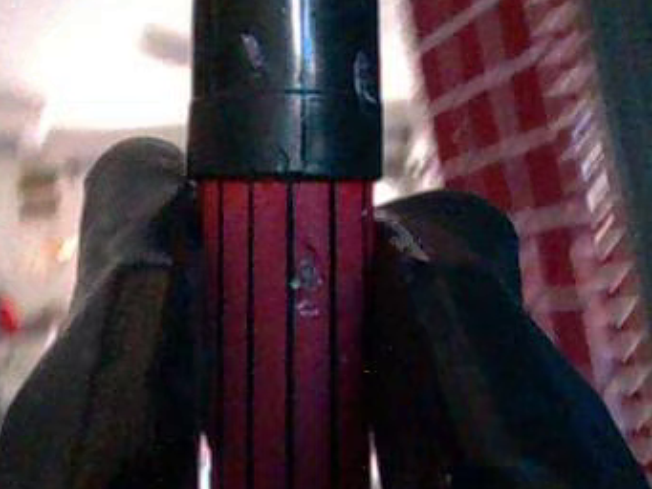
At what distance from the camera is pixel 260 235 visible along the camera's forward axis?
0.279ft

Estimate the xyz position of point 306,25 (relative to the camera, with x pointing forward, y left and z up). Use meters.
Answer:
(0.085, 0.002, 0.024)

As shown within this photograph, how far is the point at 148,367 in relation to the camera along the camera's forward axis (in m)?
0.063

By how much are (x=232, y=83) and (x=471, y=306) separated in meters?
0.035

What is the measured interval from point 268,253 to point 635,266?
450 mm

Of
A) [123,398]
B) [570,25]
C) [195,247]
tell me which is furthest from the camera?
[570,25]

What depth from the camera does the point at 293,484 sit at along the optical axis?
8.7 cm

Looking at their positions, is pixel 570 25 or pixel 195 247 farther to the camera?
pixel 570 25

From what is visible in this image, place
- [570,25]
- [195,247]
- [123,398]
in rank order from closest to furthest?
[123,398], [195,247], [570,25]

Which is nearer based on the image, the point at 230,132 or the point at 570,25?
the point at 230,132

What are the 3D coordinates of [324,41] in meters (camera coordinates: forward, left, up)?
(0.086, 0.000, 0.023)

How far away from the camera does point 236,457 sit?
0.087 m

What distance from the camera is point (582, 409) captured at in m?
0.068

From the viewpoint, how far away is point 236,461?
8.7cm

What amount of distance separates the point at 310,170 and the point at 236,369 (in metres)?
0.023

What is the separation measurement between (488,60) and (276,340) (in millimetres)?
536

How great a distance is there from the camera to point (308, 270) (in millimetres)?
86

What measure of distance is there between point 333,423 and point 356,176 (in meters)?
0.027

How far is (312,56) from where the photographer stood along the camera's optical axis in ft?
0.279

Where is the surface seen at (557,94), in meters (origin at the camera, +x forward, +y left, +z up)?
(0.531, -0.152, 0.100)

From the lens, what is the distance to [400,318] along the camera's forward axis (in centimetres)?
8.0

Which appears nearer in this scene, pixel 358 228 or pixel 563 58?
pixel 358 228

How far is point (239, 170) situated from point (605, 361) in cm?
46.6
